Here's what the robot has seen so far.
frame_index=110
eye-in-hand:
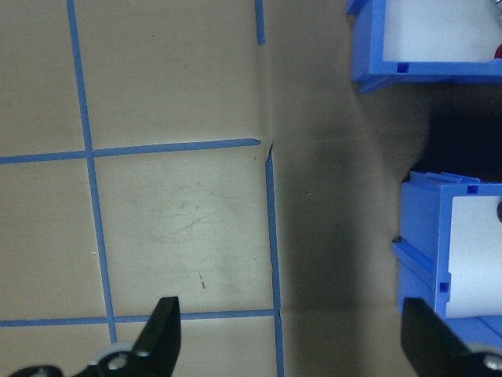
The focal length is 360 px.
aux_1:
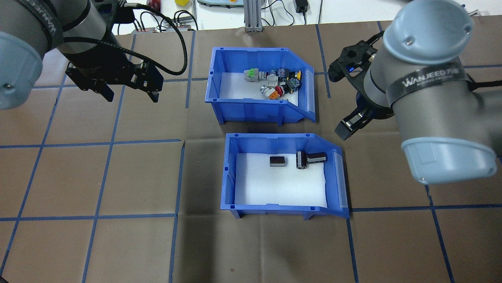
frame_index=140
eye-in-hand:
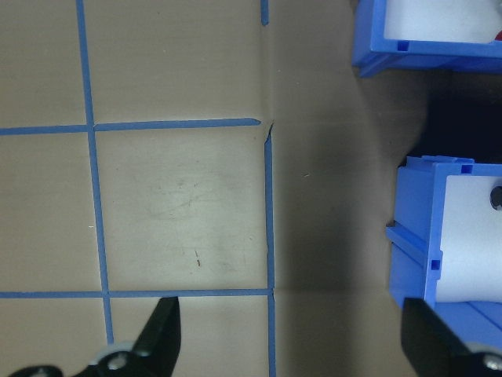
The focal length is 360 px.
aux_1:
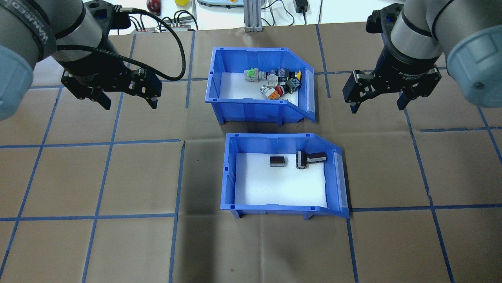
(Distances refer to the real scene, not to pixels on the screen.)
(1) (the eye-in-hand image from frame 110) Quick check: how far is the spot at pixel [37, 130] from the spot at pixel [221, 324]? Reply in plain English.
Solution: The actual distance between the spot at pixel [37, 130] and the spot at pixel [221, 324] is close to 0.371 m.
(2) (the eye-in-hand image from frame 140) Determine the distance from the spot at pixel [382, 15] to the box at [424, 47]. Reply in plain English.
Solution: The 3D distance between the spot at pixel [382, 15] and the box at [424, 47] comes to 0.050 m.
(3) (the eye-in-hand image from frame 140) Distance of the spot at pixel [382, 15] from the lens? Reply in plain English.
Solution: From where the picture was taken, the spot at pixel [382, 15] is about 0.330 m away.
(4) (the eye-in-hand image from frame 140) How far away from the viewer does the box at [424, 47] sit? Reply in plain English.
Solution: The box at [424, 47] lies at roughly 0.338 m from the camera.
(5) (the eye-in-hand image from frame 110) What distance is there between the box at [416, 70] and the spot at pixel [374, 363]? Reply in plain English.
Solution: The real-world distance between the box at [416, 70] and the spot at pixel [374, 363] is approximately 0.401 m.
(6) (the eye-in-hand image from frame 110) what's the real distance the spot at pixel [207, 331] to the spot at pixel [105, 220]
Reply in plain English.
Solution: Taking depth into account, the spot at pixel [207, 331] and the spot at pixel [105, 220] are 0.212 m apart.
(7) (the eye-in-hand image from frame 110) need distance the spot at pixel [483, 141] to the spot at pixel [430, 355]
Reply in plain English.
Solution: distance from the spot at pixel [483, 141] to the spot at pixel [430, 355] is roughly 0.440 m
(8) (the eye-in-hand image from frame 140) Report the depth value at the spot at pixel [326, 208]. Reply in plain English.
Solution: Relative to the camera, the spot at pixel [326, 208] sits at a depth of 0.498 m.
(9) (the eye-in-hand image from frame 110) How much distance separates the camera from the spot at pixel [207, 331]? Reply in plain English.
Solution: The spot at pixel [207, 331] lies at roughly 0.521 m from the camera.
